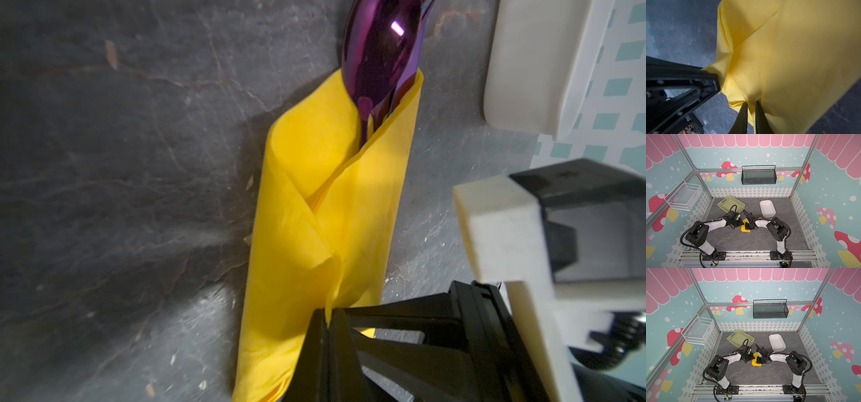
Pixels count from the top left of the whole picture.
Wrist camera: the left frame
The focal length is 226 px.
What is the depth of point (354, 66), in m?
0.11
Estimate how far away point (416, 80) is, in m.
0.14
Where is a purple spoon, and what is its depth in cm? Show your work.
Position in the image: (381, 52)
Endpoints: (341, 63), (401, 75)
Apparent size = sqrt((401 - 341)**2 + (75 - 63)**2) = 61 px
True size ~ 3.1 cm
Depth = focal length * true size / apparent size = 226 * 3.1 / 61 = 11.5 cm
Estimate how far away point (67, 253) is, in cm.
6.6
